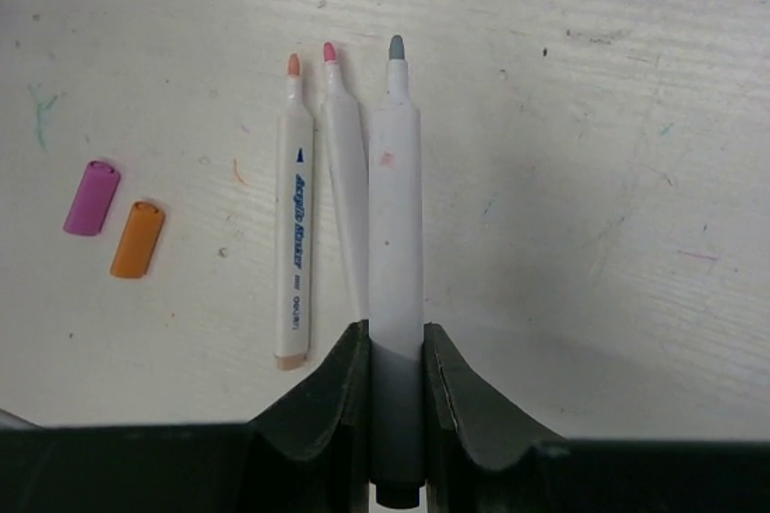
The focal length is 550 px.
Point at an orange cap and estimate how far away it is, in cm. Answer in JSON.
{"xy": [146, 219], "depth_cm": 21.4}
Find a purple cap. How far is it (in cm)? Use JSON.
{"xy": [100, 180], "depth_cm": 21.8}
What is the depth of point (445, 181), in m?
0.182
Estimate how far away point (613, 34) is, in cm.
15.9
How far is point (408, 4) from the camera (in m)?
0.175
